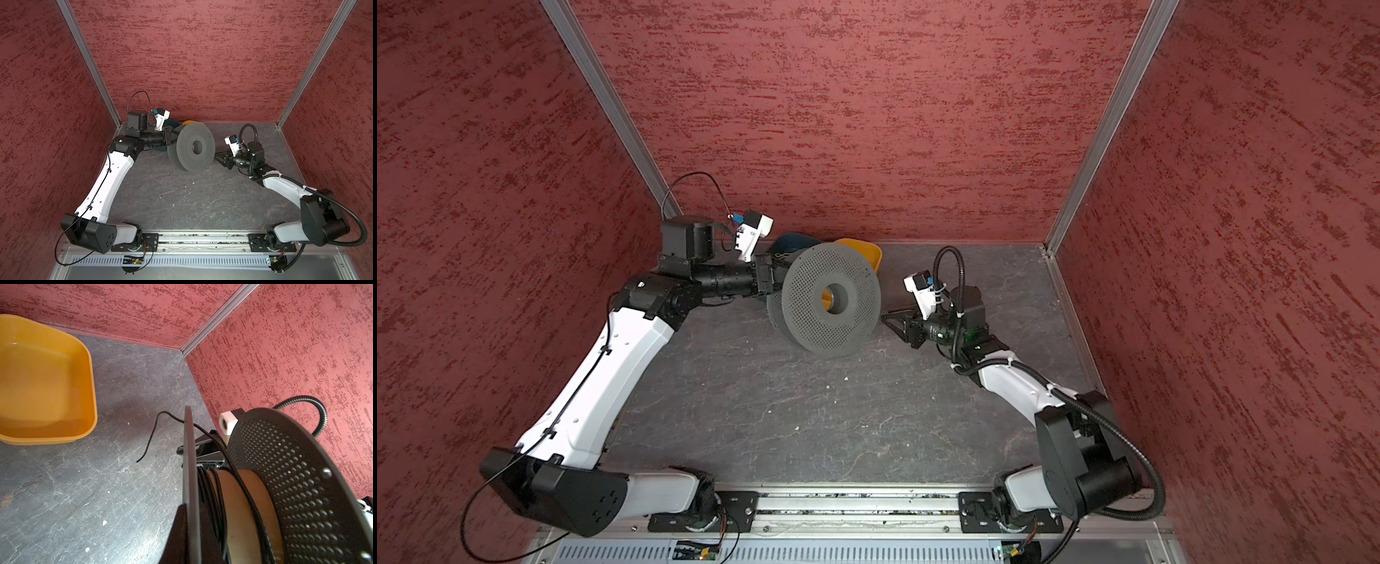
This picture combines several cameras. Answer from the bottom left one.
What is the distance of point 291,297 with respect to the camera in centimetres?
57.4

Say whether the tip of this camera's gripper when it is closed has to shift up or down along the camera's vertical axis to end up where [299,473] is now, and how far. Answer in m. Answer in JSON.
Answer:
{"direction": "up", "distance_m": 0.024}

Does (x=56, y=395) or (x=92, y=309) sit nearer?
(x=56, y=395)

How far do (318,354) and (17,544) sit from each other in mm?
923

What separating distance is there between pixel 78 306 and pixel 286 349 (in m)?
0.717

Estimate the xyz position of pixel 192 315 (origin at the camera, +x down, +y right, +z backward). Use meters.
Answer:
(-0.428, 0.028, -0.660)

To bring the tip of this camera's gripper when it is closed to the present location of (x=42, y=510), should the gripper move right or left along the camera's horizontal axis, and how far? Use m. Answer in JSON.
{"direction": "left", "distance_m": 0.268}

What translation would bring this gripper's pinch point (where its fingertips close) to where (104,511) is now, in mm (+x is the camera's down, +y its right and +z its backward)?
(136, -188, -268)

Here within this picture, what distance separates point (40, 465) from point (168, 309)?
57.4cm

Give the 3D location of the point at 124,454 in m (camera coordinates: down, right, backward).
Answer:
(0.079, -0.171, -0.440)

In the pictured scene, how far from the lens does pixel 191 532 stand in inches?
2.64

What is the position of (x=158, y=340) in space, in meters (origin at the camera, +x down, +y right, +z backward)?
(-0.353, -0.126, -0.717)

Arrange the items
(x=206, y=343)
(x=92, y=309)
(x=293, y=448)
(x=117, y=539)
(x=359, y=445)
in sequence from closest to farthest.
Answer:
(x=293, y=448), (x=117, y=539), (x=92, y=309), (x=359, y=445), (x=206, y=343)

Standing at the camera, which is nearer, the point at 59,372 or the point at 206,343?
the point at 59,372

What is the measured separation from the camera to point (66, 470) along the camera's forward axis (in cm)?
34.3

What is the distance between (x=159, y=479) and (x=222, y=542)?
1.358ft

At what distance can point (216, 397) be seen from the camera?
2.784ft

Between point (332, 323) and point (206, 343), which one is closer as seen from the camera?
point (332, 323)

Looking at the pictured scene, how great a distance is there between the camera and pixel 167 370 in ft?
2.290

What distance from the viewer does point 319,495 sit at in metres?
0.076

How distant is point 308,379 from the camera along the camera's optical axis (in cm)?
59.7

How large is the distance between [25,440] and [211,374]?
2.450ft

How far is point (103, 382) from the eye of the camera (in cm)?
47.1

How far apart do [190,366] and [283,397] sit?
49.9 centimetres

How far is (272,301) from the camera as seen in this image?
61.2 cm

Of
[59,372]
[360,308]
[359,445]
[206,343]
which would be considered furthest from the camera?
[206,343]

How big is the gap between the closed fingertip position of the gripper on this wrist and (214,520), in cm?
1.8
